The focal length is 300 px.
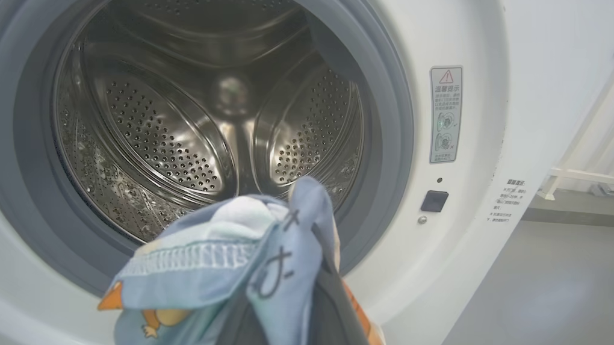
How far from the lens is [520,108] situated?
0.760ft

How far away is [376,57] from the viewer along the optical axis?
0.660ft

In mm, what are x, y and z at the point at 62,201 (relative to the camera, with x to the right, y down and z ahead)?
(-219, 26, 251)

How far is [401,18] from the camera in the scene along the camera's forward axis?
194 millimetres

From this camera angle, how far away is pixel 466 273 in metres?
0.32

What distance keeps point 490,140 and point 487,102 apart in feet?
0.11

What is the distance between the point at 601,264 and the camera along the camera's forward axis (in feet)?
3.63

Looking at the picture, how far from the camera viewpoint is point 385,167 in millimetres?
252

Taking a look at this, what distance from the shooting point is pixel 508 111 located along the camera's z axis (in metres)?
0.23

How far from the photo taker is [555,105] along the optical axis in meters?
0.24

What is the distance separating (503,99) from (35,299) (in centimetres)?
41.7

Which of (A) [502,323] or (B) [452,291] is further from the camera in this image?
(A) [502,323]

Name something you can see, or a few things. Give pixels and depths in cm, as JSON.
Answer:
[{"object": "grey gasket", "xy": [390, 117], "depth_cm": 23.0}, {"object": "steel drum", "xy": [204, 105], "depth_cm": 53.5}]

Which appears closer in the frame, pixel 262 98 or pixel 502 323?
pixel 262 98

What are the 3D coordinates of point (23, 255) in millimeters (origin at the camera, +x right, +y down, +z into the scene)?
(-223, 66, 217)

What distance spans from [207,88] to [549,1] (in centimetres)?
47.3

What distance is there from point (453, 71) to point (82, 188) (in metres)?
0.36

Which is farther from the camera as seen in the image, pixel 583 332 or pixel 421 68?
pixel 583 332
